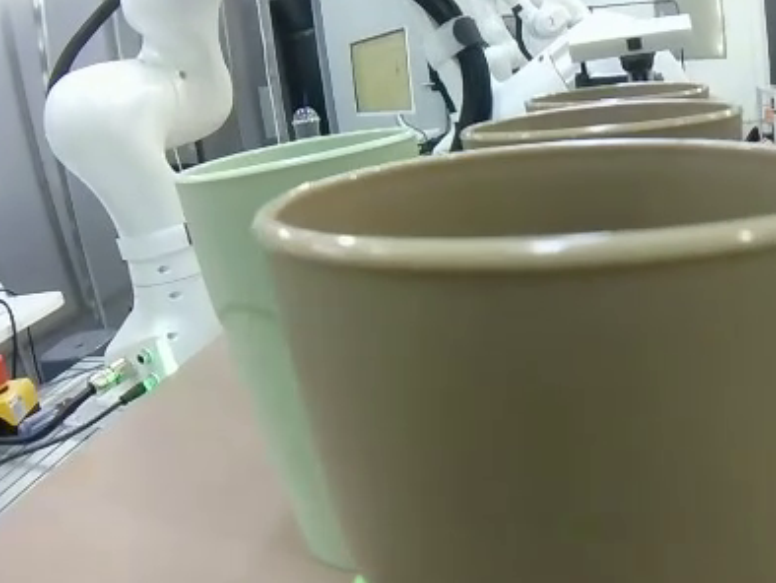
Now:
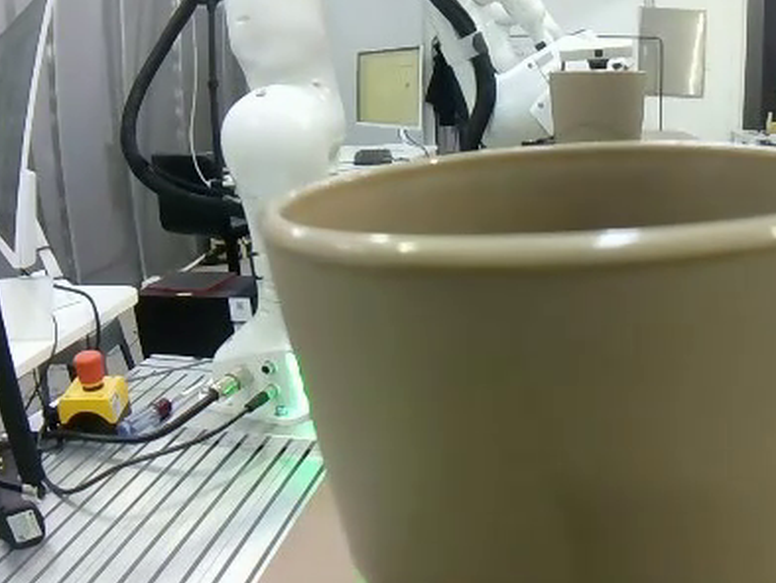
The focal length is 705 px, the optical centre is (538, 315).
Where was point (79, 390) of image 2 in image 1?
out of view
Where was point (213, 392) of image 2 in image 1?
[90, 386]
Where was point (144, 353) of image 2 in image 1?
hidden
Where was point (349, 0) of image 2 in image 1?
out of view
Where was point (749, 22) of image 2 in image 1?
out of view
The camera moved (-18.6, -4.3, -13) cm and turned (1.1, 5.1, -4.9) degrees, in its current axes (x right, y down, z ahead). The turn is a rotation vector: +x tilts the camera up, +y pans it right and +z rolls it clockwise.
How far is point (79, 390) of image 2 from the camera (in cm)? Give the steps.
Match in image 1: out of view, so can't triangulate
Depth by eye: about 75.7 cm
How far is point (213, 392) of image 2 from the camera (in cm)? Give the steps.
Match in image 1: (90, 386)
Lens distortion: too large to triangulate
Depth by eye: about 75.5 cm
